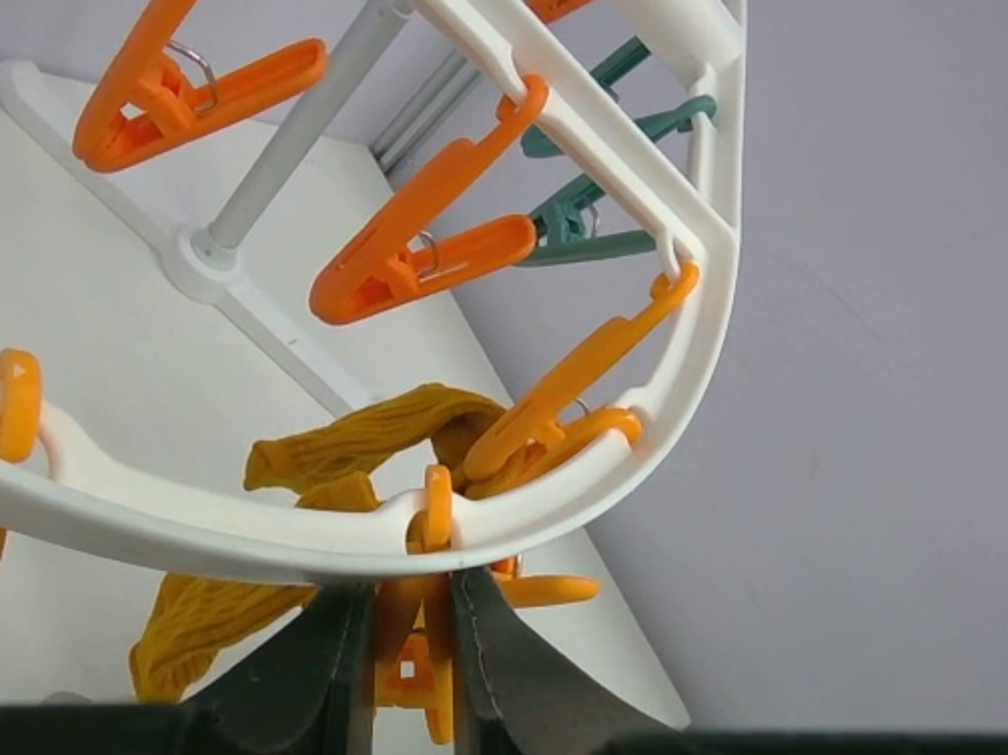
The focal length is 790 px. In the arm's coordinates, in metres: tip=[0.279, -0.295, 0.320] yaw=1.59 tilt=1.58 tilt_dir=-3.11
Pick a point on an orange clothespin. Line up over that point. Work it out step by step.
Orange clothespin: at (413, 681)
Spot straight below the gripper: (412, 572)
Offset right in the image ≈ 0.004 m
Offset up in the image ≈ -0.020 m
Image right, in the arm's axes = (cos(yaw), sin(yaw)) = (cos(1.59), sin(1.59)) = (-0.019, 1.000)
Image up, in the arm's axes = (-sin(yaw), cos(yaw)) = (-1.000, -0.019)
Move = offset right × image right + offset up × image up = 0.004 × (-0.019, 1.000) + (-0.020) × (-1.000, -0.019) = (0.020, 0.004) m
Goal = tip + move = (0.279, -0.295) + (0.020, 0.004) = (0.299, -0.291) m
Distance to move = √(0.020² + 0.004²) = 0.02040 m
Lined up already (within 0.02 m)? 0.02040 ≥ 0.02, so no
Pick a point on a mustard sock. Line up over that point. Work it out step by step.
Mustard sock: at (339, 451)
Spot straight below the gripper: (412, 572)
Offset right in the image ≈ -0.006 m
Offset up in the image ≈ 0.041 m
Image right, in the arm's axes = (cos(yaw), sin(yaw)) = (cos(1.59), sin(1.59)) = (-0.019, 1.000)
Image up, in the arm's axes = (-sin(yaw), cos(yaw)) = (-1.000, -0.019)
Move = offset right × image right + offset up × image up = -0.006 × (-0.019, 1.000) + 0.041 × (-1.000, -0.019) = (-0.041, -0.007) m
Goal = tip + move = (0.279, -0.295) + (-0.041, -0.007) = (0.238, -0.302) m
Distance to move = √((-0.041)² + (-0.007)²) = 0.042 m
Lined up already (within 0.02 m)? 0.042 ≥ 0.02, so no
